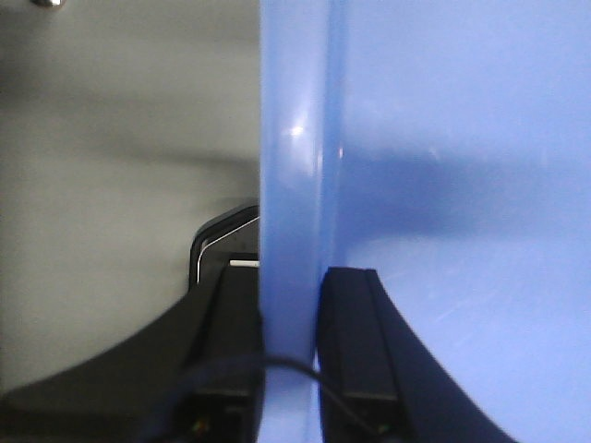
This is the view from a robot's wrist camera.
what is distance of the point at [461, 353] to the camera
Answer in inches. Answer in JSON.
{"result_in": 6.2}
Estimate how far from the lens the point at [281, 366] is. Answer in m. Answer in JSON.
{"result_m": 0.104}
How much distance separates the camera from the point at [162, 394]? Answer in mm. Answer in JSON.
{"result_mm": 63}
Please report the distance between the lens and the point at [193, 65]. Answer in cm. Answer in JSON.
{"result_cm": 99.6}
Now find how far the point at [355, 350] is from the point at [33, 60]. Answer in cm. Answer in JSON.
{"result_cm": 140.0}
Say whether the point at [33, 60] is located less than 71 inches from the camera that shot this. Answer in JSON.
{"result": true}
